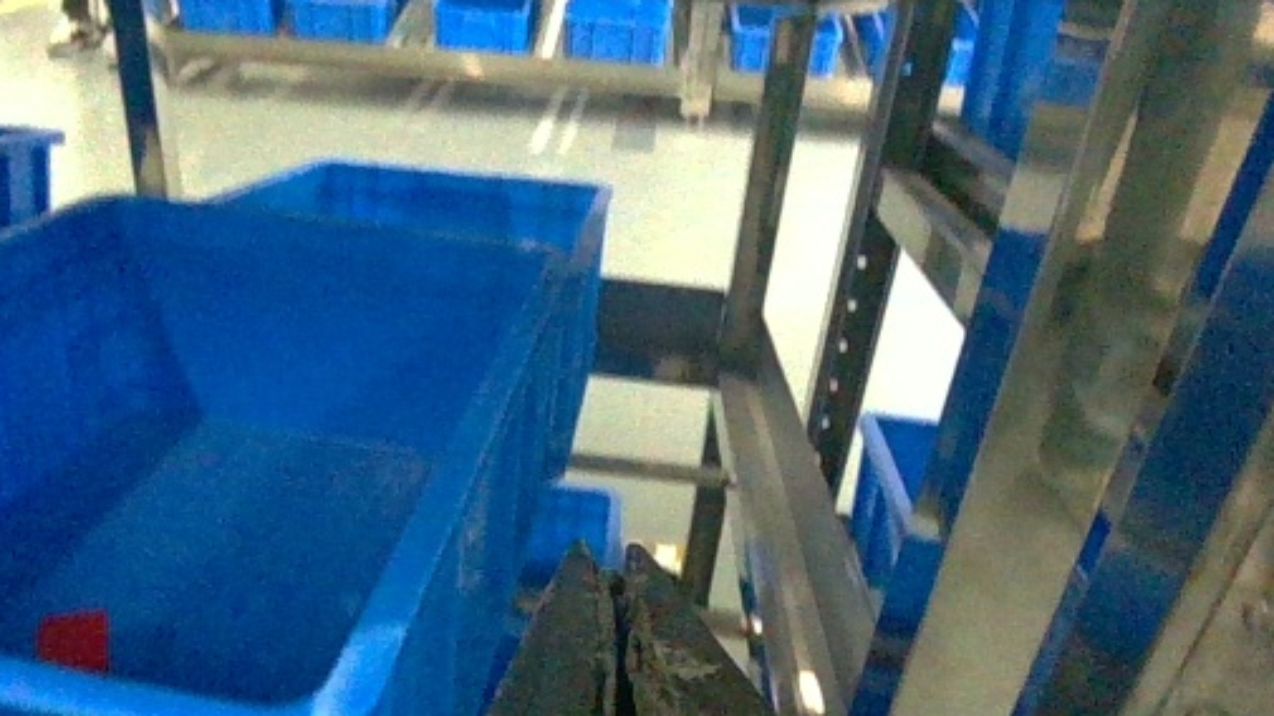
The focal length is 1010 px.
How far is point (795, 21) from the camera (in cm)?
93.4
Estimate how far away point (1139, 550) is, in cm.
35.8
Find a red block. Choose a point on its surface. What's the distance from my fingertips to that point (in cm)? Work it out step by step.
Where the fingertips would meet: pixel (597, 578), depth ≈ 10.1 cm
Red block: pixel (76, 641), depth ≈ 47.0 cm
Forward = object depth - fingertip depth = 47.0 - 10.1 = 36.9 cm
Right of the fingertips ≈ -21.0 cm
Down from the fingertips ≈ 11.3 cm
Straight-line distance = √(forward² + right² + down²) = √(36.9² + (-21.0)² + 11.3²) = 43.9 cm
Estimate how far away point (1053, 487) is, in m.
0.286
